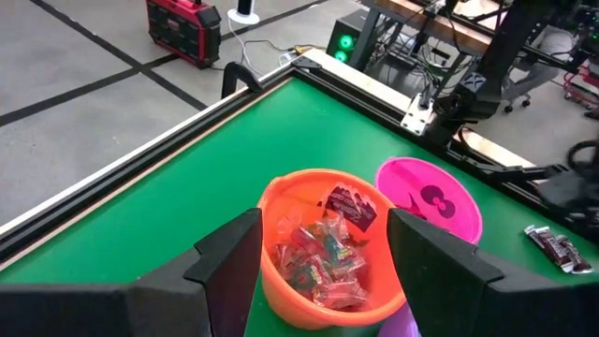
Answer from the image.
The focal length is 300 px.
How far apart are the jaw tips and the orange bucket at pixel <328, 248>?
about 24 centimeters
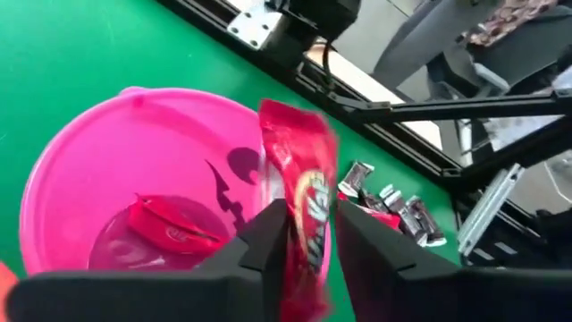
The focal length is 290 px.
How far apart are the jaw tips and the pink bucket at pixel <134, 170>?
about 14 centimeters
